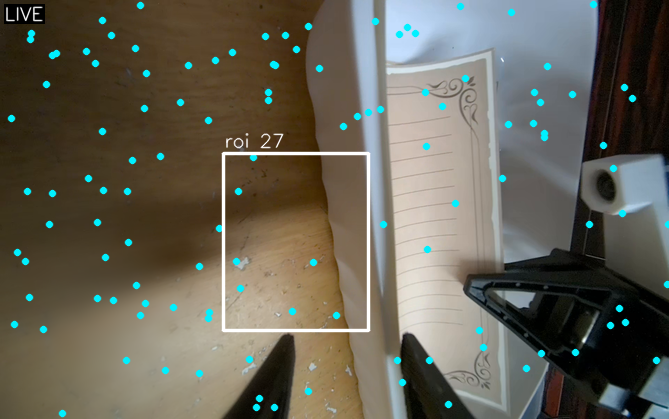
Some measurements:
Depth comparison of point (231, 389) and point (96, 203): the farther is point (231, 389).
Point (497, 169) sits 162 mm from the camera.
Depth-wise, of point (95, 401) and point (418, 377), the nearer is point (418, 377).
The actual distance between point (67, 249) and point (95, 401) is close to 64 mm.
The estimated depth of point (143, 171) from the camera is 97 mm.
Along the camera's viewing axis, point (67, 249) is 88 mm out.
